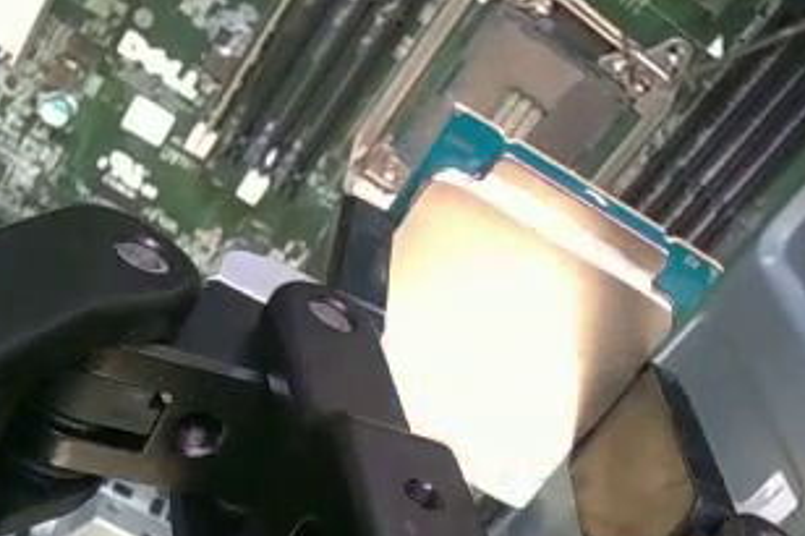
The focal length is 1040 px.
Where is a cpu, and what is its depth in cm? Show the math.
Position in the image: (513, 335)
Endpoints: (389, 245), (622, 392)
Apparent size = sqrt((622 - 389)^2 + (392 - 245)^2) = 275 px
Real size ≈ 4.0 cm
Distance = focal length * real size / apparent size = 1040 * 4.0 / 275 = 15.1 cm
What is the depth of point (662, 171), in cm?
33.8
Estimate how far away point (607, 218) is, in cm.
14.0
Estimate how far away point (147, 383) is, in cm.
10.1
